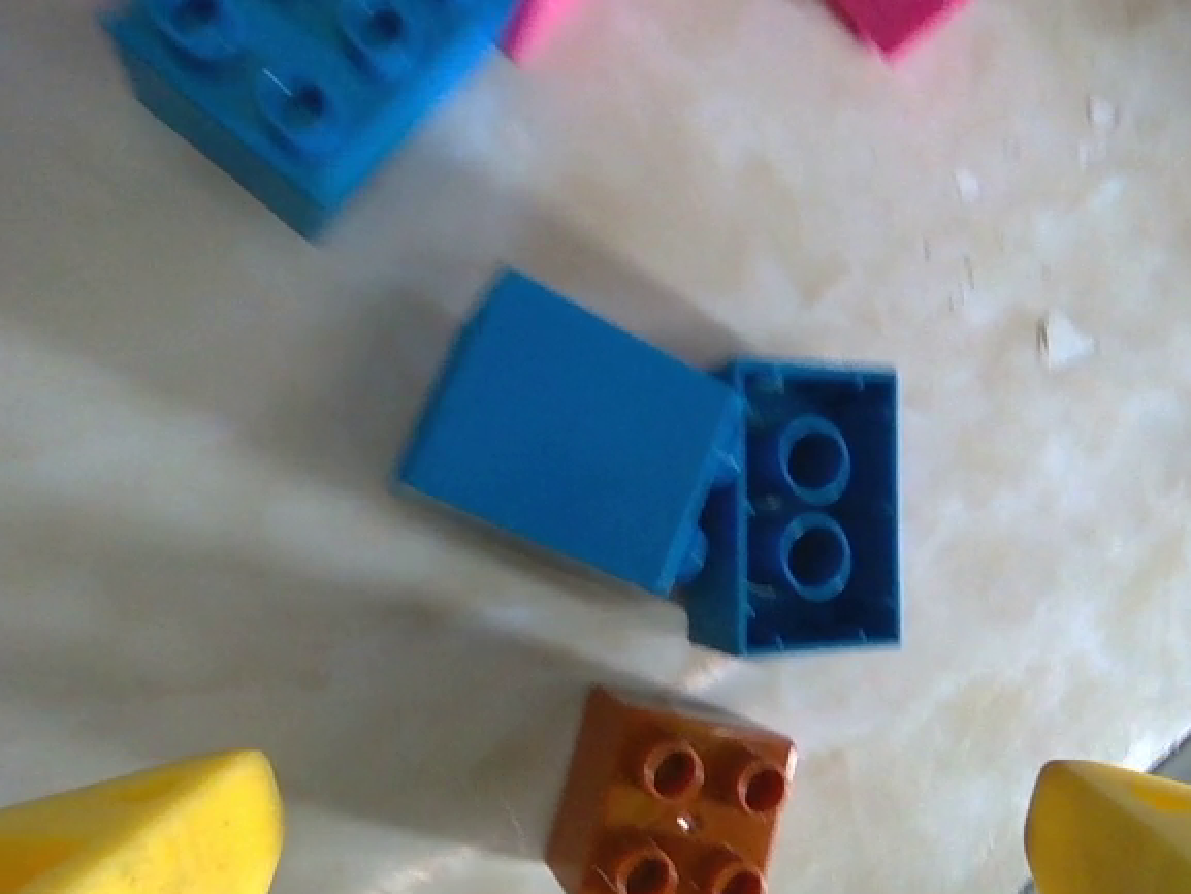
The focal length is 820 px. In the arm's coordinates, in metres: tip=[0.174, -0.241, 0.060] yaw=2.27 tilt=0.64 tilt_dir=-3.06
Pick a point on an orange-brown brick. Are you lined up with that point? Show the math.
Orange-brown brick: at (676, 789)
Spot straight below the gripper: (539, 717)
Gap right in the image ≈ 0.015 m
Gap up in the image ≈ -0.007 m
Image right, in the arm's axes = (cos(yaw), sin(yaw)) = (cos(2.27), sin(2.27)) = (-0.644, 0.765)
Image up, in the arm's axes = (-sin(yaw), cos(yaw)) = (-0.765, -0.644)
Move = gap right * image right + gap up * image up = 0.015 * (-0.644, 0.765) + (-0.007) * (-0.765, -0.644) = (-0.004, 0.016) m
Target = tip + move = (0.174, -0.241) + (-0.004, 0.016) = (0.170, -0.225) m
Distance to move = sqrt((-0.004)^2 + 0.016^2) = 0.016 m
Lined up (within 0.02 m)? 0.016 < 0.02, so yes
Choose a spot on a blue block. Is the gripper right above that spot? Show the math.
Blue block: at (566, 432)
Spot straight below the gripper: (539, 717)
Gap right in the image ≈ -0.007 m (measured parallel to the ground, though from here the point appears right of the landing spot)
Gap up in the image ≈ 0.045 m
Image right, in the arm's axes = (cos(yaw), sin(yaw)) = (cos(2.27), sin(2.27)) = (-0.644, 0.765)
Image up, in the arm's axes = (-sin(yaw), cos(yaw)) = (-0.765, -0.644)
Move = gap right * image right + gap up * image up = -0.007 * (-0.644, 0.765) + 0.045 * (-0.765, -0.644) = (-0.030, -0.034) m
Target = tip + move = (0.174, -0.241) + (-0.030, -0.034) = (0.144, -0.275) m
Distance to move = sqrt((-0.030)^2 + (-0.034)^2) = 0.045 m
Lined up (within 0.02 m)? 0.045 >= 0.02, so no
